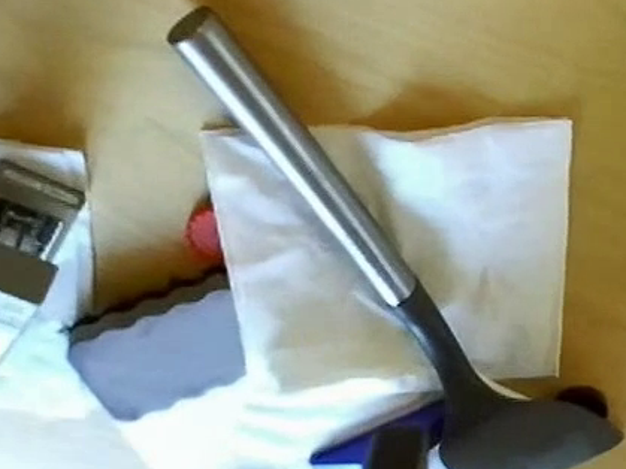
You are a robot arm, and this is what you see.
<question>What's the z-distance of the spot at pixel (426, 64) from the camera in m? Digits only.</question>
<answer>0.477</answer>
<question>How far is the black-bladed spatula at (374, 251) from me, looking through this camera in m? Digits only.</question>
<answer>0.510</answer>
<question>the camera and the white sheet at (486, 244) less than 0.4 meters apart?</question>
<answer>No</answer>
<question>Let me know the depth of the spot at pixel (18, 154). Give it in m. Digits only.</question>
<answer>0.505</answer>
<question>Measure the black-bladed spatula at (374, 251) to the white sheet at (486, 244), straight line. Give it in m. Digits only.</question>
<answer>0.058</answer>
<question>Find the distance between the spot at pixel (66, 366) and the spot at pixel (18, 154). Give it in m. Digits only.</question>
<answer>0.116</answer>
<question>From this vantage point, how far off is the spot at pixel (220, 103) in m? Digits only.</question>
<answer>0.491</answer>
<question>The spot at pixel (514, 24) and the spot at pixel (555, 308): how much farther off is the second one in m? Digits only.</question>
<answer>0.088</answer>
